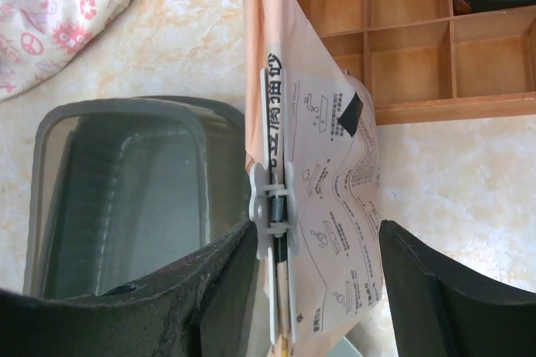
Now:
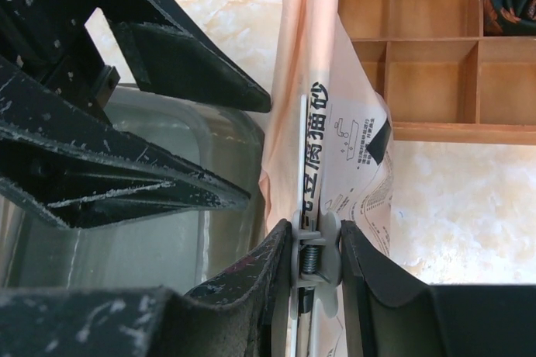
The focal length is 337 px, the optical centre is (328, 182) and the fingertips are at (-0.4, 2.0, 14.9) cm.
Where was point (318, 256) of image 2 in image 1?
[284, 206]
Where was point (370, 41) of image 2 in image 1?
[348, 34]
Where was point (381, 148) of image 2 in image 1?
[353, 121]
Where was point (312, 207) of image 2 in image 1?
[277, 163]
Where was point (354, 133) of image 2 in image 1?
[325, 107]
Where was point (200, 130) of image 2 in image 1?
[195, 129]
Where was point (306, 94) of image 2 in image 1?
[264, 66]
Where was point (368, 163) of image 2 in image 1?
[342, 135]
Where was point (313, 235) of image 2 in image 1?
[277, 187]
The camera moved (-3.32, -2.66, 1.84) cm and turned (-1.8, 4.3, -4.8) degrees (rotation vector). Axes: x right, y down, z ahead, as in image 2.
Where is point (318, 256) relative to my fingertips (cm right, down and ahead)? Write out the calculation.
Same point in image 1: (284, 206)
Lens distortion: small
Without the rotation = (284, 206) rotated by (1.8, -4.3, 4.8) degrees = (257, 191)
Parallax in y = 191 − 256 = -65 px
Pixels from centre = 191 − 182 = 9 px
Depth = (focal length × move down − pixels from centre × move ahead) ÷ parallax = (337 × (-2.66) − 9 × 1.84) ÷ (-65) = (-896.42 − 16.56) ÷ (-65) = -912.98 ÷ (-65) = 14.0 cm
Right of the camera = (x − centre x) × depth ÷ focal length = (318 − 328) × 14.0 ÷ 337 = -0.4 cm
Down from the camera = (y − centre y) × depth ÷ focal length = (256 − 182) × 14.0 ÷ 337 = 3.1 cm
Offset = (right, down, depth) − fingertips = (-0.4, 3.1, 14.0) − (-0.4, 2.0, 14.9) = (0.0, 1.1, -0.9) cm
Is that point where the fingertips would close? yes
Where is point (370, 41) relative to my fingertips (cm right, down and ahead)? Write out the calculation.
Same point in image 1: (348, 34)
Lens distortion: small
Without the rotation = (348, 34) rotated by (1.8, -4.3, 4.8) degrees = (336, 23)
Parallax in x = 336 − 370 = -34 px
Pixels from centre = 336 − 328 = 8 px
Depth = (focal length × move right − pixels from centre × move ahead) ÷ parallax = (337 × (-3.32) − 8 × 1.84) ÷ (-34) = (-1118.84 − 14.72) ÷ (-34) = -1133.56 ÷ (-34) = 33.3 cm
Right of the camera = (x − centre x) × depth ÷ focal length = (370 − 328) × 33.3 ÷ 337 = 4.2 cm
Down from the camera = (y − centre y) × depth ÷ focal length = (41 − 182) × 33.3 ÷ 337 = -13.9 cm
Offset = (right, down, depth) − fingertips = (4.2, -13.9, 33.3) − (-0.4, 2.0, 14.9) = (4.6, -15.9, 18.4) cm
Is that point where the fingertips would close? no
